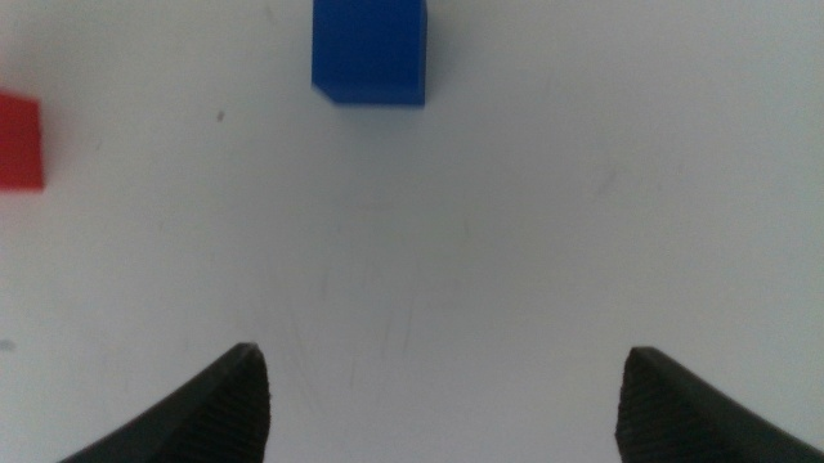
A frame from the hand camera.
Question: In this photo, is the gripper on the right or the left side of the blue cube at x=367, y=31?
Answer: Right

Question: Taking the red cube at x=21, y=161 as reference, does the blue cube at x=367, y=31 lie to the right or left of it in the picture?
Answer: Right

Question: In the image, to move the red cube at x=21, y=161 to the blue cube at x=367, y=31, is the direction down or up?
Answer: Up

